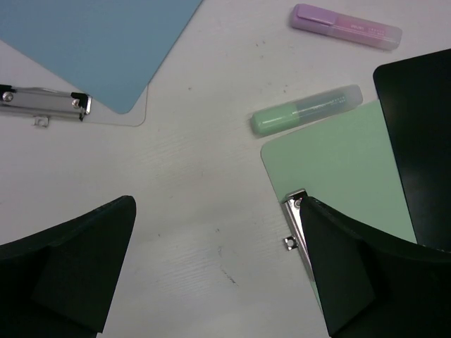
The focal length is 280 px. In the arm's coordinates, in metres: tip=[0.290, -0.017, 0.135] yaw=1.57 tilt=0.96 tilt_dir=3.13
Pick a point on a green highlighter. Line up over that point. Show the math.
Green highlighter: at (277, 119)
Where the gripper would land: (221, 198)
Gap right in the picture ≈ 0.059 m
Gap up in the picture ≈ 0.081 m
Picture right, in the arm's axes = (cos(yaw), sin(yaw)) = (cos(1.57), sin(1.57)) = (0.001, 1.000)
Picture up, in the arm's axes = (-sin(yaw), cos(yaw)) = (-1.000, 0.001)
Move = gap right · picture right + gap up · picture up = 0.059 · (0.001, 1.000) + 0.081 · (-1.000, 0.001) = (-0.081, 0.059) m
Goal = tip + move = (0.290, -0.017) + (-0.081, 0.059) = (0.209, 0.042) m
Length of the move = √((-0.081)² + 0.059²) = 0.100 m
Lined up to begin with (within 0.02 m)? 0.100 ≥ 0.02, so no
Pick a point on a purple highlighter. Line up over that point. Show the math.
Purple highlighter: at (318, 20)
Where the gripper would land: (221, 198)
Gap right in the picture ≈ 0.103 m
Gap up in the picture ≈ 0.184 m
Picture right, in the arm's axes = (cos(yaw), sin(yaw)) = (cos(1.57), sin(1.57)) = (0.001, 1.000)
Picture up, in the arm's axes = (-sin(yaw), cos(yaw)) = (-1.000, 0.001)
Move = gap right · picture right + gap up · picture up = 0.103 · (0.001, 1.000) + 0.184 · (-1.000, 0.001) = (-0.184, 0.103) m
Goal = tip + move = (0.290, -0.017) + (-0.184, 0.103) = (0.106, 0.086) m
Length of the move = √((-0.184)² + 0.103²) = 0.211 m
Lined up to begin with (within 0.02 m)? 0.211 ≥ 0.02, so no
